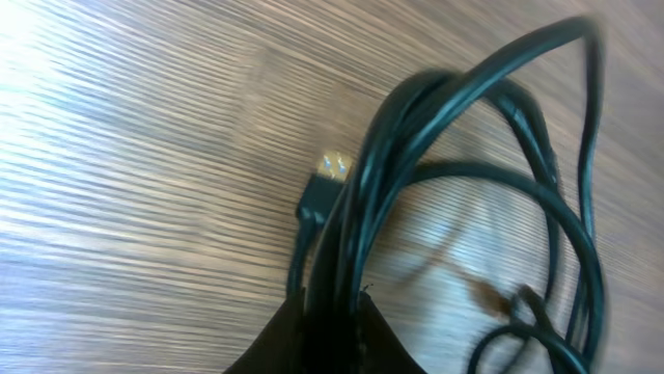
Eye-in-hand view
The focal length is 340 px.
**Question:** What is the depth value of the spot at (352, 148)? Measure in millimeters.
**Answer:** 156 millimeters

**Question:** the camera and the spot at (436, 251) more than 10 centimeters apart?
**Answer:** yes

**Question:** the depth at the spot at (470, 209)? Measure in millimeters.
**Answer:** 187 millimeters

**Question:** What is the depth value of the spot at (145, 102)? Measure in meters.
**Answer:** 0.122 meters

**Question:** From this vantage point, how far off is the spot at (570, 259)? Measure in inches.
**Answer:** 8.9 inches

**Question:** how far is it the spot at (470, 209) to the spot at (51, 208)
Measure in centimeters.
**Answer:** 18.8 centimeters

